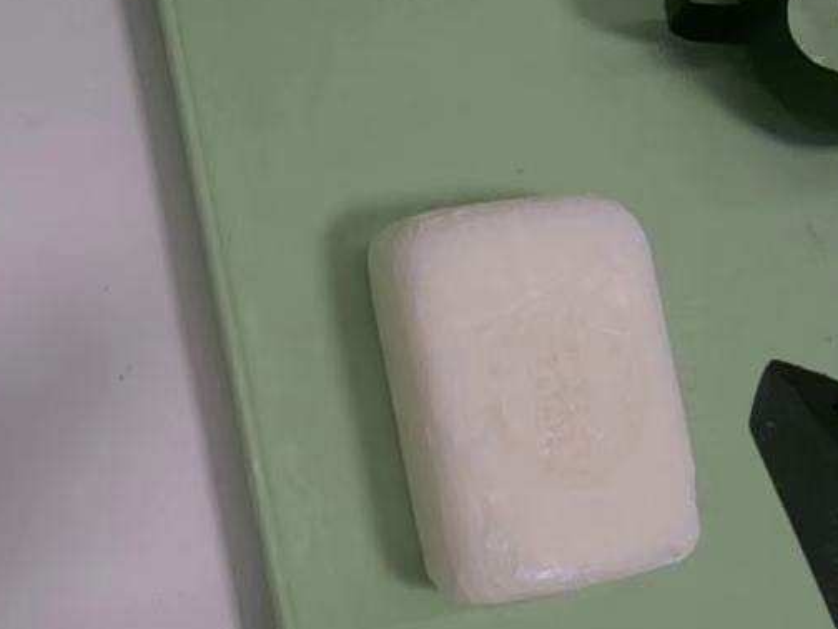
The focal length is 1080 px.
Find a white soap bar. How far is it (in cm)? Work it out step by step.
Position in the image: (517, 303)
Endpoints: (499, 201), (573, 588)
Size in pixels = sqrt((573 - 499)**2 + (588 - 201)**2) = 394 px
Physical size ~ 8.5 cm
Distance = focal length * physical size / size in pixels = 1080 * 8.5 / 394 = 23.3 cm
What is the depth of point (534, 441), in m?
0.228
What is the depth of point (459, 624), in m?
0.249
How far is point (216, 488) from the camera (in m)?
0.245
